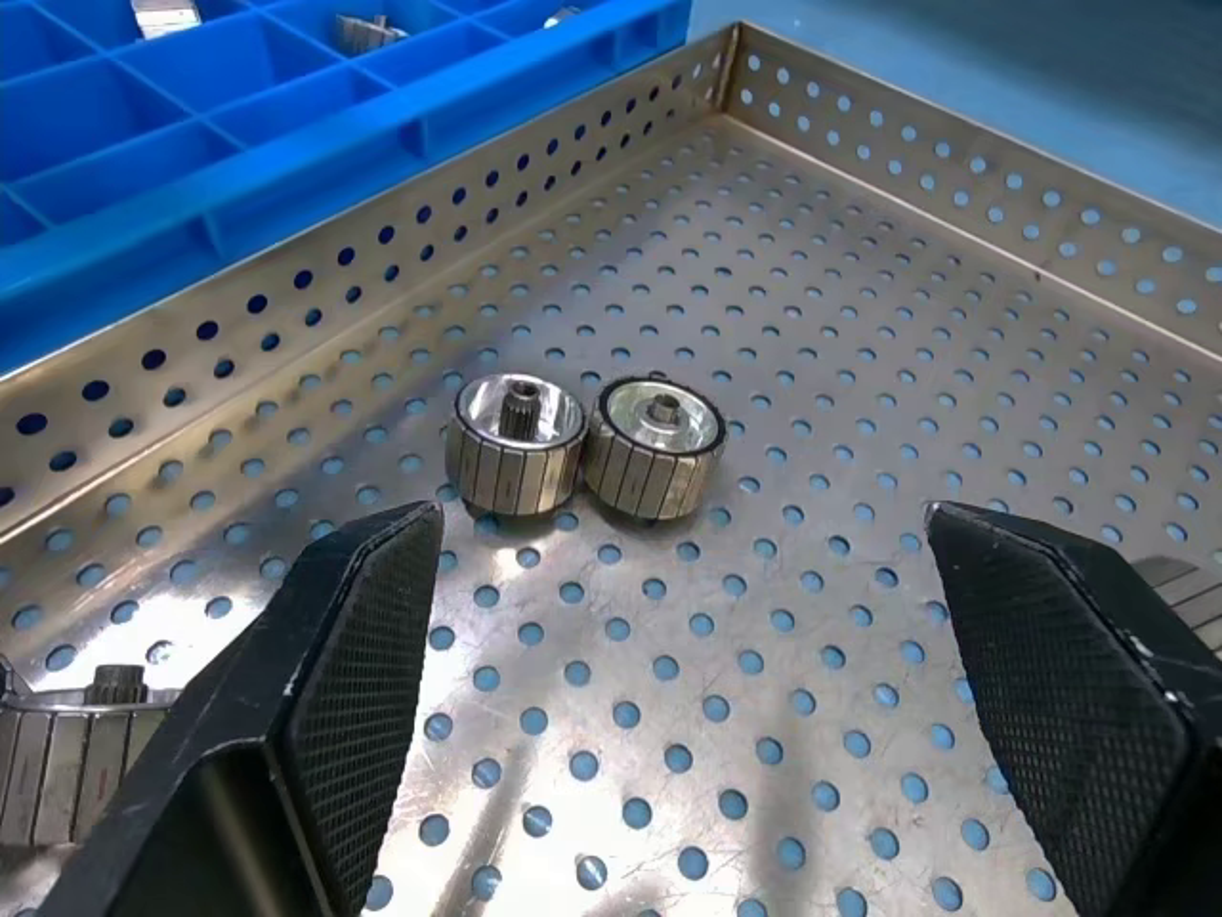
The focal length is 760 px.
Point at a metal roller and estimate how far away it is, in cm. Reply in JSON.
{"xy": [655, 444], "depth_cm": 19.1}
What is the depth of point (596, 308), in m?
0.252
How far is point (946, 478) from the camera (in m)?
0.221
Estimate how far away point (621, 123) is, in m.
0.287
